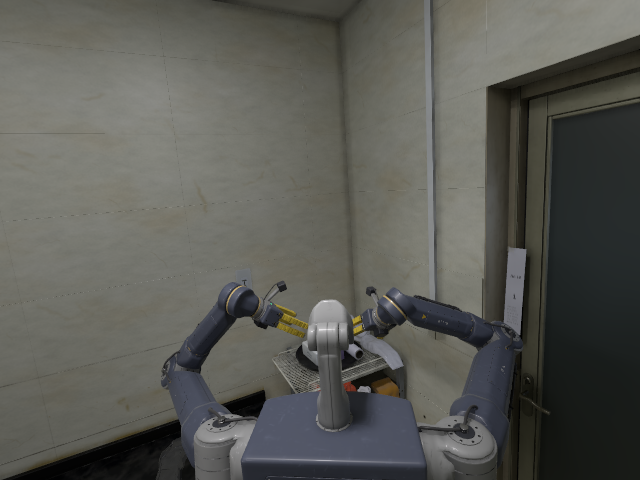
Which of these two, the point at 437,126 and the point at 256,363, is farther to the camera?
the point at 256,363

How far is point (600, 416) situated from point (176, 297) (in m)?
1.554

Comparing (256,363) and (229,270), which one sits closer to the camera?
(229,270)

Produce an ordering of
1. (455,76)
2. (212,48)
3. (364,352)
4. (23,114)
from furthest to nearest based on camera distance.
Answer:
(364,352)
(212,48)
(23,114)
(455,76)

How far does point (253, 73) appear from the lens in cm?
147.2

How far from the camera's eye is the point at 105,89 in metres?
1.238

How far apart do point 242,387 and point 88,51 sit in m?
1.559

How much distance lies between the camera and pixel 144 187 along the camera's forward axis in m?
1.333

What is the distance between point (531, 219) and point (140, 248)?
145.7 centimetres

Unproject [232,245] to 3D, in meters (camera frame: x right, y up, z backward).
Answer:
(-0.407, -0.026, -1.518)

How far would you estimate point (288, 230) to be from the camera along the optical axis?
64.30 inches

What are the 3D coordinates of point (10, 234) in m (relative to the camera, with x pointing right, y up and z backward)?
(-1.104, 0.020, -1.164)

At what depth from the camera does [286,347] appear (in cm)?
170.2

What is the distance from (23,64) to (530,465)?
89.40 inches

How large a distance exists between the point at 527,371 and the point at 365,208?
937mm

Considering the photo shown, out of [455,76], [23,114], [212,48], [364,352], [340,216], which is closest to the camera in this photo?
[455,76]

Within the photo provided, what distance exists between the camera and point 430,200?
48.10 inches

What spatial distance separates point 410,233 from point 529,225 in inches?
17.08

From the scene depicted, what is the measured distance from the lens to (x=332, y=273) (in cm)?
177.5

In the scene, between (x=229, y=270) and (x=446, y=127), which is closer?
(x=446, y=127)

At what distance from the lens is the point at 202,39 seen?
1.365m

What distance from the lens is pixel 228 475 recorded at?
0.626 meters

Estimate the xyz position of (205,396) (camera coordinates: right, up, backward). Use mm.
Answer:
(-291, -398, -830)
